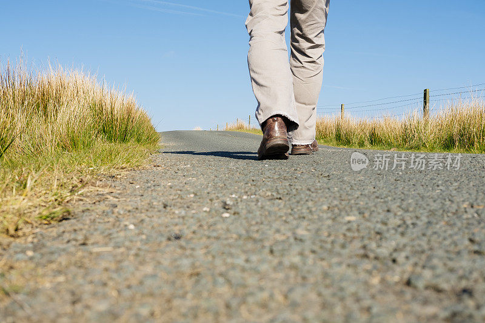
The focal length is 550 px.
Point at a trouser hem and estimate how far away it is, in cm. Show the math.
Position in the image: (285, 114)
Opposite edges: (256, 116), (299, 124)
Apparent size = sqrt((299 - 256)^2 + (124 - 116)^2) = 44 px
Actual size ≈ 13.1 cm
Depth = focal length * actual size / apparent size = 550 * 13.1 / 44 = 163.8 cm
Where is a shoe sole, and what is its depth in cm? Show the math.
Position in the image: (274, 149)
Opposite edges: (257, 156), (289, 144)
Apparent size = sqrt((289 - 257)^2 + (156 - 144)^2) = 34 px
Actual size ≈ 10.4 cm
Depth = focal length * actual size / apparent size = 550 * 10.4 / 34 = 168.2 cm
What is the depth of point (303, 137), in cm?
197.4
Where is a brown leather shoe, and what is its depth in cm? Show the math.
Position in the image: (274, 140)
Opposite edges: (271, 159), (277, 116)
Apparent size = sqrt((277 - 271)^2 + (159 - 116)^2) = 43 px
Actual size ≈ 12.9 cm
Depth = focal length * actual size / apparent size = 550 * 12.9 / 43 = 165.0 cm
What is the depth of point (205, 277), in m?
0.954
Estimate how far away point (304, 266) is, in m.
0.974
